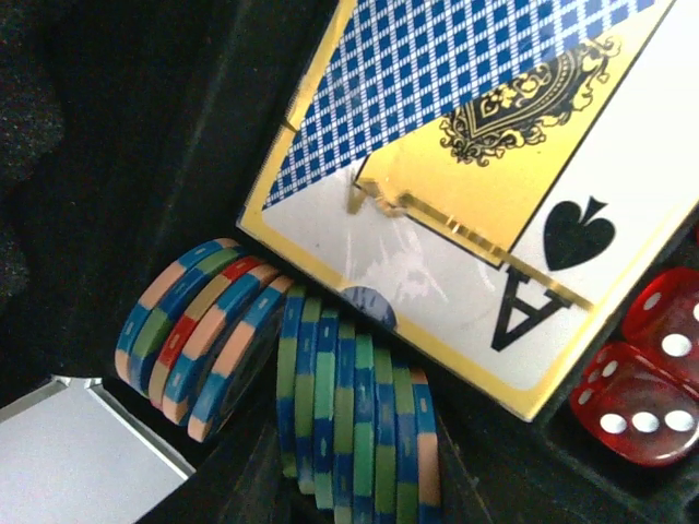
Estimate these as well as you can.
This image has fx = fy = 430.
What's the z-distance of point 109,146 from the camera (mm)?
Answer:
Roughly 79 mm from the viewpoint.
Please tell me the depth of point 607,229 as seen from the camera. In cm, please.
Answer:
It's about 6.2 cm away.
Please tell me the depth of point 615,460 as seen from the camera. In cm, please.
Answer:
7.7 cm from the camera.
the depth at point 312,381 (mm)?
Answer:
It's roughly 70 mm from the lens.
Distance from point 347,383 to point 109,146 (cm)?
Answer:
The distance is about 6.2 cm.
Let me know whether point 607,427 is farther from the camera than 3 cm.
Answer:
Yes.
